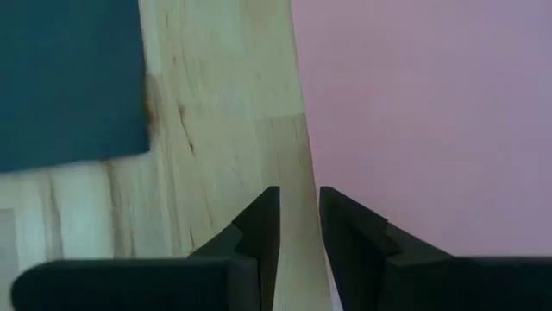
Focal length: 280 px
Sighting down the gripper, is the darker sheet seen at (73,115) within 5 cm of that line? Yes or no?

No

